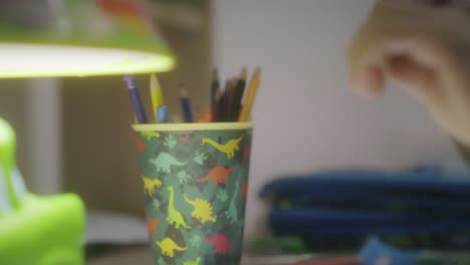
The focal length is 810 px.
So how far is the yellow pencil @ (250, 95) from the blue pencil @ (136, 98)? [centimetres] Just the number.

8.3

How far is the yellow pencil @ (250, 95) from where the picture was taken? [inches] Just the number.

23.3

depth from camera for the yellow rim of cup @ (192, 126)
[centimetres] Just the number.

55.7

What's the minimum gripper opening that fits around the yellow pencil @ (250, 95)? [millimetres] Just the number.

7

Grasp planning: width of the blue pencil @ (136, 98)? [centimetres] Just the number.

0.7

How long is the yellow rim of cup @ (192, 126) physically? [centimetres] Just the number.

8.3

